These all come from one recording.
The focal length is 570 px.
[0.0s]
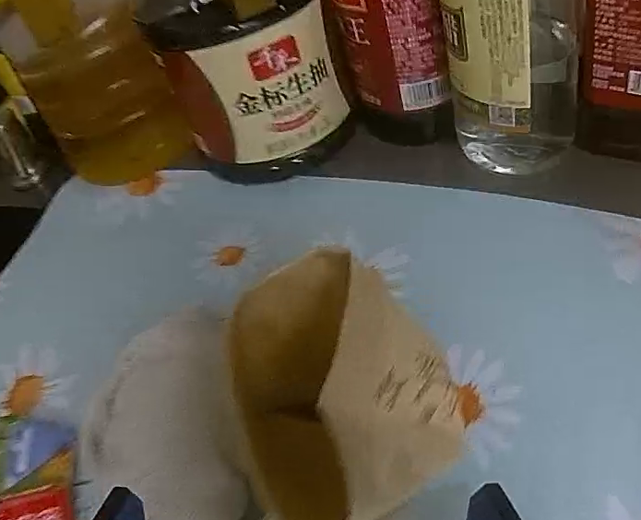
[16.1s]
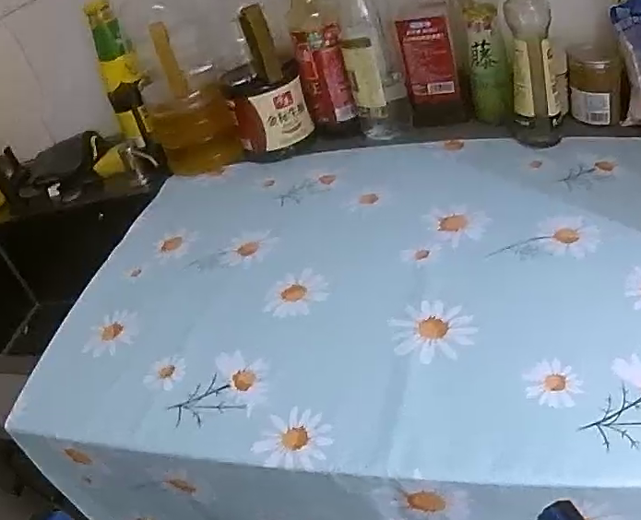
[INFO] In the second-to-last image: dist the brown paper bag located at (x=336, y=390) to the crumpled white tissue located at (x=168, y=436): 7.2 centimetres
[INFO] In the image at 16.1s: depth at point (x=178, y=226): 65.0 centimetres
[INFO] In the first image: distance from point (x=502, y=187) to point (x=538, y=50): 7.9 centimetres
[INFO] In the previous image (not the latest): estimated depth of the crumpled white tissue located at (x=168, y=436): 18.4 centimetres
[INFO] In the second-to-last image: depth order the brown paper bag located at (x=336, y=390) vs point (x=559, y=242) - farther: point (x=559, y=242)
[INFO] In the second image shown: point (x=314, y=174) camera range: 65.7 centimetres
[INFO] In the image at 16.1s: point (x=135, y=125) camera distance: 76.6 centimetres
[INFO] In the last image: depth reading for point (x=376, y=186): 60.2 centimetres
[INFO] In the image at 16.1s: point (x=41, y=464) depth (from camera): 48.8 centimetres
